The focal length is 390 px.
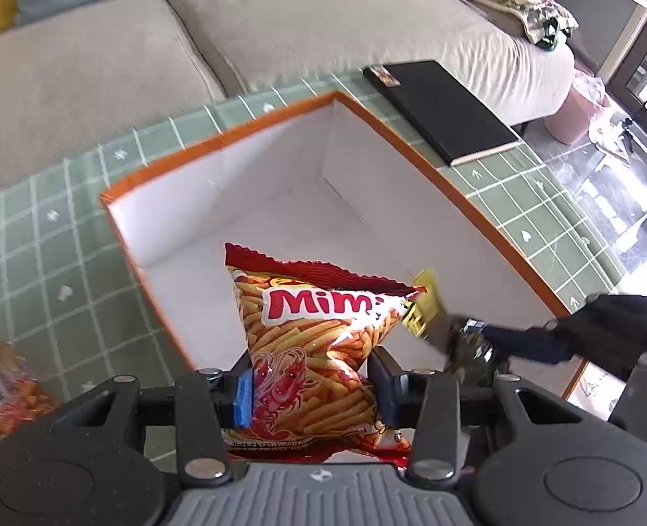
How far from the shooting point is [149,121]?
1.396 feet

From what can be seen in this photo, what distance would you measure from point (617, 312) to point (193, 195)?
0.28 metres

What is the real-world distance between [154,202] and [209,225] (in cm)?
7.5

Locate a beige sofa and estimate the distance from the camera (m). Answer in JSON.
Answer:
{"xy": [267, 20], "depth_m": 0.562}

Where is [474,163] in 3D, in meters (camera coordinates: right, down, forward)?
(0.187, -0.123, 0.442)

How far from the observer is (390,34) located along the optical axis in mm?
593

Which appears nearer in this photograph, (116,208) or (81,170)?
(116,208)

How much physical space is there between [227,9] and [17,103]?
392 millimetres

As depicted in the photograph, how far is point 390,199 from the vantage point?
1.069 ft

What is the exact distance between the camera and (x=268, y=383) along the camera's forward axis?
11.7 centimetres

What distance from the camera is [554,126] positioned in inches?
46.23

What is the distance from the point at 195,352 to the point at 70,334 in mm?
118

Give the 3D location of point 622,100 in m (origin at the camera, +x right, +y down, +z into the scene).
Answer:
(1.741, -0.941, 1.600)

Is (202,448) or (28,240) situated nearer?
(202,448)

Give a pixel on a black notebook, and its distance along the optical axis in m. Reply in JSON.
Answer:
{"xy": [444, 108], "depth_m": 0.474}

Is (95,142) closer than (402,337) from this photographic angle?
No

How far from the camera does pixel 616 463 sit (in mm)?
50

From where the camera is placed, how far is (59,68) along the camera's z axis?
1.465 ft

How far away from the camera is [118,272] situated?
1.018 ft

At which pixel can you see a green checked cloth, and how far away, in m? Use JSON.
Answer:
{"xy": [33, 249], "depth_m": 0.307}
